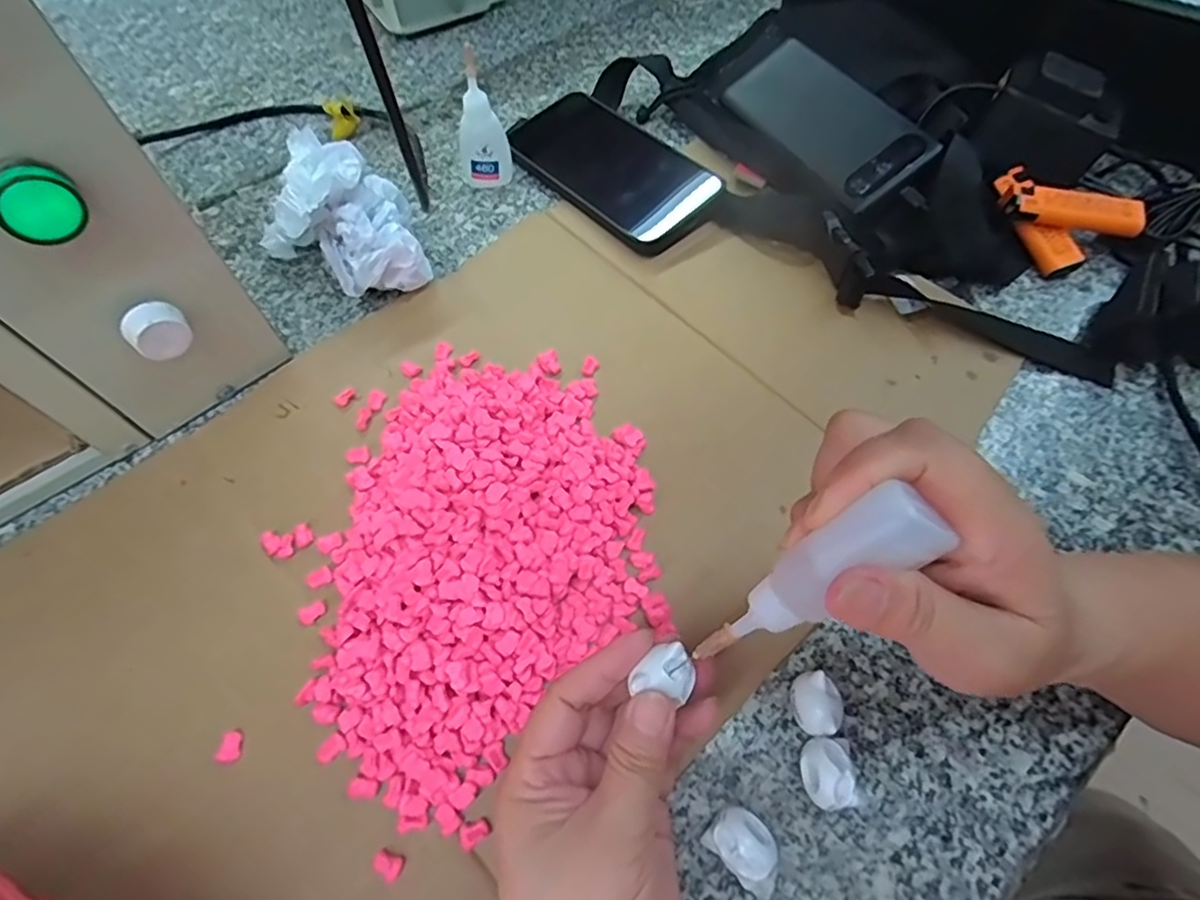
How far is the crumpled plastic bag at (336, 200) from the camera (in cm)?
36.7
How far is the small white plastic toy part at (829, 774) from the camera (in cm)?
25.2
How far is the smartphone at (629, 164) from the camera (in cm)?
43.8
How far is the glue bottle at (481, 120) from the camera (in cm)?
41.2
